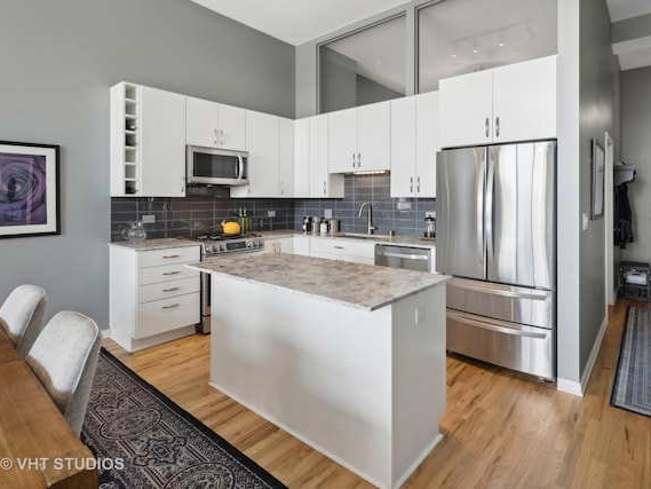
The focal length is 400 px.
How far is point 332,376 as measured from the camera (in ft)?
6.33

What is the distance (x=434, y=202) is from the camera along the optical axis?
417 cm

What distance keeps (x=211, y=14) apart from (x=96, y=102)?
65.1 inches

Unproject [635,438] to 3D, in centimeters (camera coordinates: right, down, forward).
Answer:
(167, 104, 216)

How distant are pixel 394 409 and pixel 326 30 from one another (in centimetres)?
453

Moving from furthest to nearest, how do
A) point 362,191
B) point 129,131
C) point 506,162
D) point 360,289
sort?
1. point 362,191
2. point 129,131
3. point 506,162
4. point 360,289

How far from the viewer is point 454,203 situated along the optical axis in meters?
3.14

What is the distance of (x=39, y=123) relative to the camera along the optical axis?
3.20 meters

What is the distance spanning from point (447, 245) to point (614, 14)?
10.3ft

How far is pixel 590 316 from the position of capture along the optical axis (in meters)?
3.14

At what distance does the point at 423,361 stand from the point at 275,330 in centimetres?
81

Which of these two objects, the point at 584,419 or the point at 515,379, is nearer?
the point at 584,419

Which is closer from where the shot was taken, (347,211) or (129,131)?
(129,131)

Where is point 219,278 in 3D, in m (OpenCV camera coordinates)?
(-0.67, 0.22, 2.54)

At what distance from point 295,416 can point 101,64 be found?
3.36m

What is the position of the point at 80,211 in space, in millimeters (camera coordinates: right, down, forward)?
(-2108, -285, 3466)

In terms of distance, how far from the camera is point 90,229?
11.6 ft

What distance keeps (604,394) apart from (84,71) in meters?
4.68

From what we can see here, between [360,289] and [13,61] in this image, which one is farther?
[13,61]

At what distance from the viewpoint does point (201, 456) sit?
2.00 metres

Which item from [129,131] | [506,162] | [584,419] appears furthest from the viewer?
[129,131]

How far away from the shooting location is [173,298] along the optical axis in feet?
11.7

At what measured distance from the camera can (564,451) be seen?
6.70ft
